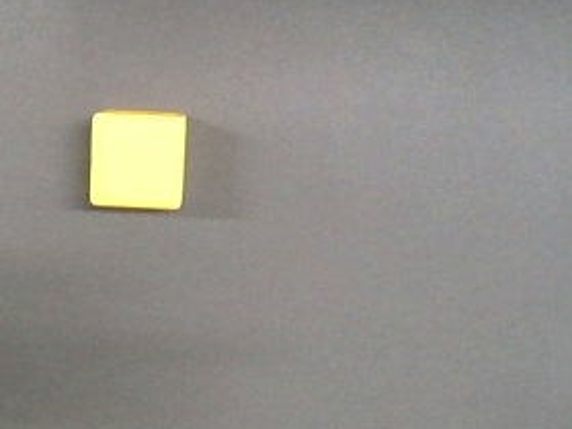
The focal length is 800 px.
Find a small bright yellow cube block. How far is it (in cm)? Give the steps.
Position in the image: (138, 146)
Opposite edges: (135, 208), (140, 112)
Apparent span = sqrt((140 - 135)^2 + (208 - 112)^2) = 96 px
Physical span: about 5.3 cm
Distance from the camera = focal length * physical span / apparent span = 800 * 5.3 / 96 = 44.2 cm
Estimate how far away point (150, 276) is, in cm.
49.0
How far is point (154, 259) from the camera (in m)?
0.488
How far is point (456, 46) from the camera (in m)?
0.467
